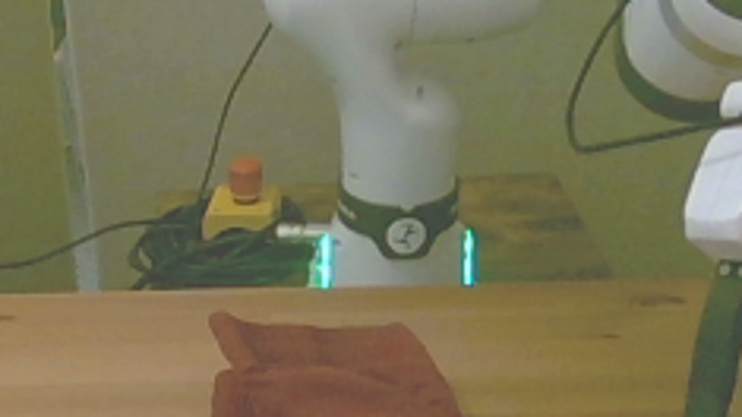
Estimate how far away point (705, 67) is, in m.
0.737
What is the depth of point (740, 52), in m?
0.707
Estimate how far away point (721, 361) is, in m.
0.655
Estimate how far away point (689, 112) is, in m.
0.797
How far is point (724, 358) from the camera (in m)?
0.654
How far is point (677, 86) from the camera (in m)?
0.773
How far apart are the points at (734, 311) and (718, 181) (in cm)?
7.0
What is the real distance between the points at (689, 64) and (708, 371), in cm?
20.5
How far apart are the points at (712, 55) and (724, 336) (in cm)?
18.2
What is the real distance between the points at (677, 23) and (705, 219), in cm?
15.0
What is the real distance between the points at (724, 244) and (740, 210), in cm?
2.9
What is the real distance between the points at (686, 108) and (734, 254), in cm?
17.4
